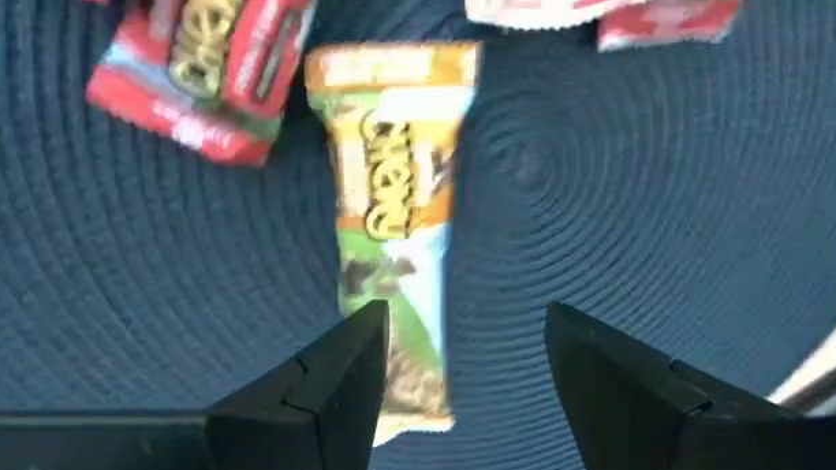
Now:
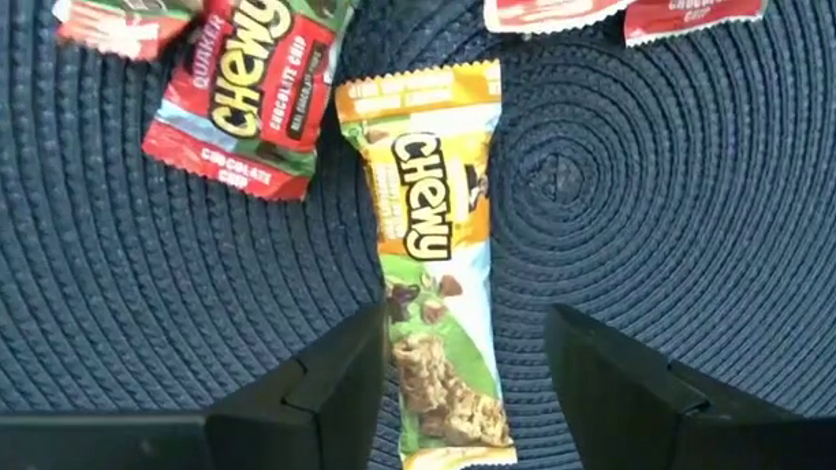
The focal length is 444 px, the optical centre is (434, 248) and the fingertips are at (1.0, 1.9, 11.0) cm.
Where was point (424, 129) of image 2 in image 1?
[394, 107]
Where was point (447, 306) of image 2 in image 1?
[400, 284]
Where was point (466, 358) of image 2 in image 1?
[414, 334]
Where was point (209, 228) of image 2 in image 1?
[157, 186]
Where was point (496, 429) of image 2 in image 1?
[435, 400]
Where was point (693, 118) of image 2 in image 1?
[648, 125]
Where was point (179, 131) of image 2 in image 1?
[129, 81]
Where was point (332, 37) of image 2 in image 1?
[306, 3]
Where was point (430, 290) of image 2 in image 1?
[386, 268]
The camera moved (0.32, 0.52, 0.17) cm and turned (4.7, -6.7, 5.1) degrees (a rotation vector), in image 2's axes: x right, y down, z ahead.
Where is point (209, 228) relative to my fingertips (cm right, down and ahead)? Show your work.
In image 1: (157, 186)
Lens distortion: small
With the camera's turn undone = (157, 186) rotated by (-4.7, 6.7, -5.1) degrees = (223, 246)
Shift in y = 246 − 228 = 18 px
Pixels from centre = 246 − 248 = -2 px
Depth = (focal length × move down − pixels from centre × move ahead) ÷ shift = (444 × 0.52 − (-2) × 0.17) ÷ 18 = (230.88 − (-0.34)) ÷ 18 = 231.22 ÷ 18 = 12.8 cm
Right of the camera = (x − centre x) × depth ÷ focal length = (209 − 434) × 12.8 ÷ 444 = -6.5 cm
Down from the camera = (y − centre y) × depth ÷ focal length = (228 − 248) × 12.8 ÷ 444 = -0.6 cm
Offset = (right, down, depth) − fingertips = (-6.5, -0.6, 12.8) − (1.0, 1.9, 11.0) = (-7.5, -2.5, 1.8) cm
Is that point where the fingertips would close? no
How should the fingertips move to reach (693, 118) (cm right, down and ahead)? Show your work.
In image 1: (648, 125)
Lens distortion: small
With the camera's turn undone = (648, 125) rotated by (-4.7, 6.7, -5.1) degrees = (699, 135)
Shift in y = 135 − 118 = 17 px
Pixels from centre = 135 − 248 = -113 px
Depth = (focal length × move down − pixels from centre × move ahead) ÷ shift = (444 × 0.52 − (-113) × 0.17) ÷ 17 = (230.88 − (-19.21)) ÷ 17 = 250.09 ÷ 17 = 14.7 cm
Right of the camera ≈ 8.7 cm
Down from the camera ≈ -4.4 cm
Offset = (right, down, depth) − fingertips = (8.7, -4.4, 14.7) − (1.0, 1.9, 11.0) = (7.7, -6.3, 3.7) cm
Is that point where the fingertips would close? no
